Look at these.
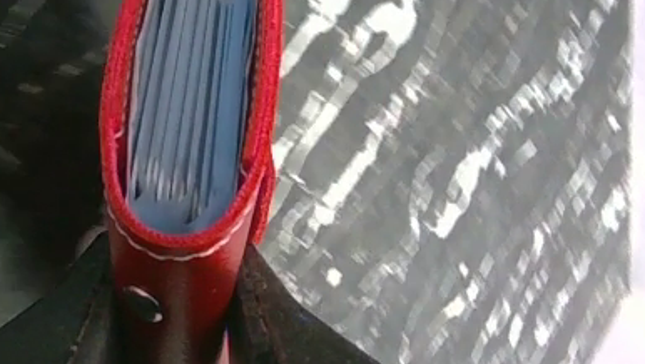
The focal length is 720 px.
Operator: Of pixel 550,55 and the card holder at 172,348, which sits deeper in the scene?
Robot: Pixel 550,55
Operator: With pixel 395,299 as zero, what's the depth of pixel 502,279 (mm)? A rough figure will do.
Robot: 120 mm
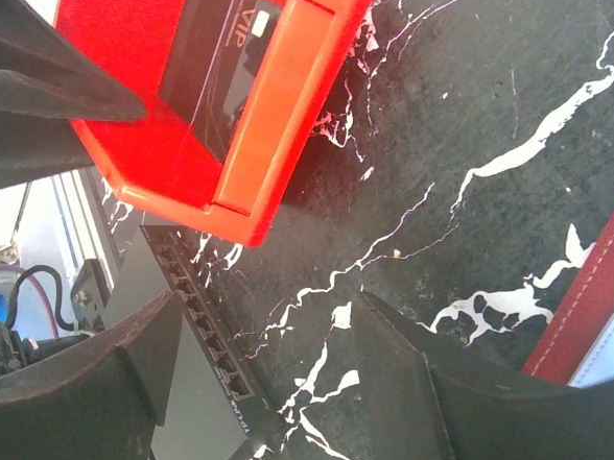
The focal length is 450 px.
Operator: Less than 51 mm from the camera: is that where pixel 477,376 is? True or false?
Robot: False
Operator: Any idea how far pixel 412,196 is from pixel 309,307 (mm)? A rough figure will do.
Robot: 77 mm
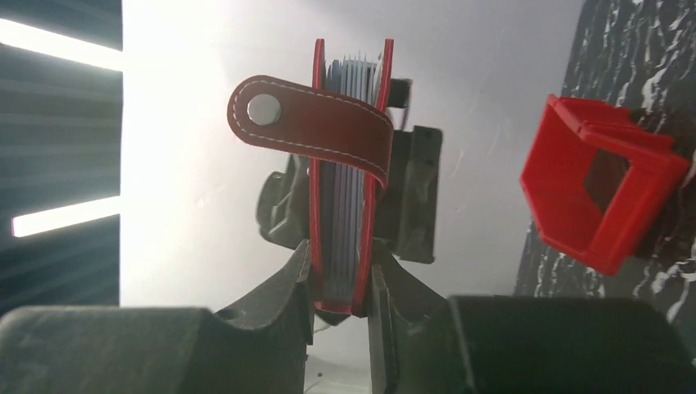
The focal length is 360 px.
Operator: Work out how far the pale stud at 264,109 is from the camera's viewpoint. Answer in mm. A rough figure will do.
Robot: 100 mm
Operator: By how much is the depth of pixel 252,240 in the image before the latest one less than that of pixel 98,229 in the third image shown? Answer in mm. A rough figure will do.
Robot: 2132 mm
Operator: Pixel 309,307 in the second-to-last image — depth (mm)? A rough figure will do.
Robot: 225 mm
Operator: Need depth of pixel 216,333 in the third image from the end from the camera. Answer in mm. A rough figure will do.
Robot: 114 mm
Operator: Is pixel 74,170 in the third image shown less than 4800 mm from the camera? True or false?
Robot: True
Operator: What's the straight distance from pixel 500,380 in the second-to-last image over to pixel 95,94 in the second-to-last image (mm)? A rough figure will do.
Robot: 219 mm
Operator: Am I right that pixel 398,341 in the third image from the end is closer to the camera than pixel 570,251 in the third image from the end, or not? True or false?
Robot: True
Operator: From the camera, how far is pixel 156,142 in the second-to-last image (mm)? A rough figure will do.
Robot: 247 mm
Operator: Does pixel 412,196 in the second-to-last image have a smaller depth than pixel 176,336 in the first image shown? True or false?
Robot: False
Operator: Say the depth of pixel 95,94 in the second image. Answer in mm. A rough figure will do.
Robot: 219 mm
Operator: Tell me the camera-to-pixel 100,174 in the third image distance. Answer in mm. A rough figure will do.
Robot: 2515 mm
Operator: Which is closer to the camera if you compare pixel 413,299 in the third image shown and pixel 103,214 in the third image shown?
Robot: Pixel 413,299 in the third image shown
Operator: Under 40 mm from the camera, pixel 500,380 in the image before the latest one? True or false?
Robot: False
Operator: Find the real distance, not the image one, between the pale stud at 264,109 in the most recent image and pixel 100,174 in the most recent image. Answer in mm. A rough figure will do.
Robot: 2985 mm
